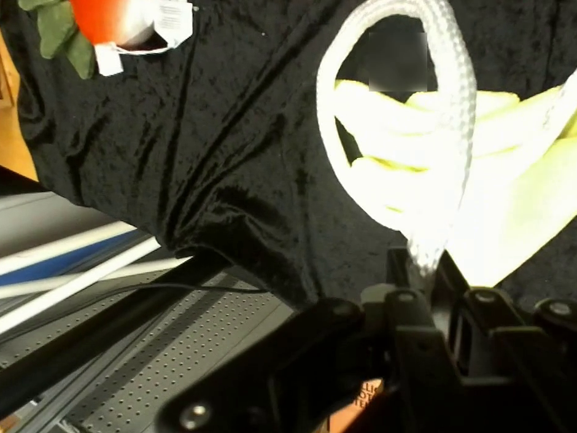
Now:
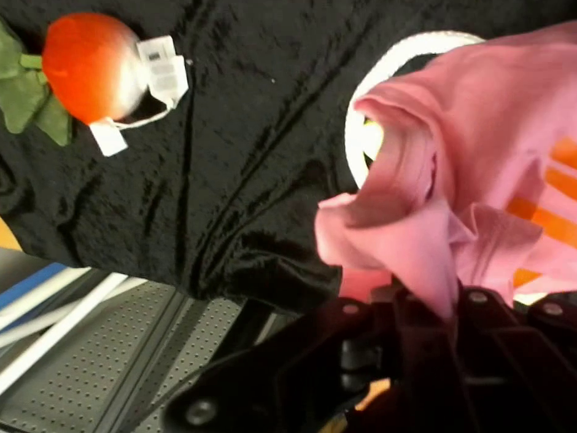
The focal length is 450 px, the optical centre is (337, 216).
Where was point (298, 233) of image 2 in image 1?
[266, 192]
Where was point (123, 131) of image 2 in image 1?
[134, 71]
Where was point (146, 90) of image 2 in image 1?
[151, 25]
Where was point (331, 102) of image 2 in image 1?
[310, 60]
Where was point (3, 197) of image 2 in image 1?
[31, 124]
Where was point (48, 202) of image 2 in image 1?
[65, 134]
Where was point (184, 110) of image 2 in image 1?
[185, 55]
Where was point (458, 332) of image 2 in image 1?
on the gripper
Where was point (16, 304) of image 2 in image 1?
[35, 252]
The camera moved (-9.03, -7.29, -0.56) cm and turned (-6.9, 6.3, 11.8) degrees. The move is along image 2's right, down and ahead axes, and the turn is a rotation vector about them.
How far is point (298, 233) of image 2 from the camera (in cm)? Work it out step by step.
Match in image 1: (266, 192)
Lens distortion: small
Corrected for the turn = (266, 192) rotated by (6.9, -6.3, -11.8) degrees = (204, 157)
Parallax in x = 204 - 298 = -94 px
Pixels from centre = 204 - 337 = -133 px
Depth = (focal length * move right - pixels from centre * move ahead) / parallax = (450 * (-9.03) - (-133) * (-0.56)) / (-94) = (-4063.5 - 74.48) / (-94) = -4137.98 / (-94) = 44.0 cm
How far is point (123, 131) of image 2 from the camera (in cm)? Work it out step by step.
Match in image 1: (134, 71)
Lens distortion: small
Corrected for the turn = (134, 71) rotated by (6.9, -6.3, -11.8) degrees = (26, 53)
Parallax in x = 26 - 123 = -97 px
Pixels from centre = 26 - 337 = -311 px
Depth = (focal length * move right - pixels from centre * move ahead) / parallax = (450 * (-9.03) - (-311) * (-0.56)) / (-97) = (-4063.5 - 174.16) / (-97) = -4237.66 / (-97) = 43.7 cm
